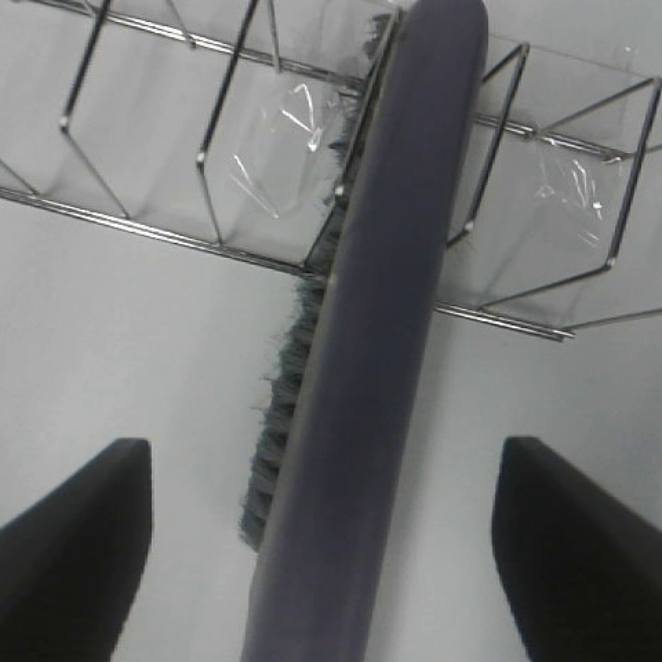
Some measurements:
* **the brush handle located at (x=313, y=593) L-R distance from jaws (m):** left 0.002
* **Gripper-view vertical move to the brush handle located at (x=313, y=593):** down
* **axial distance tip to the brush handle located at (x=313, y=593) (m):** 0.029
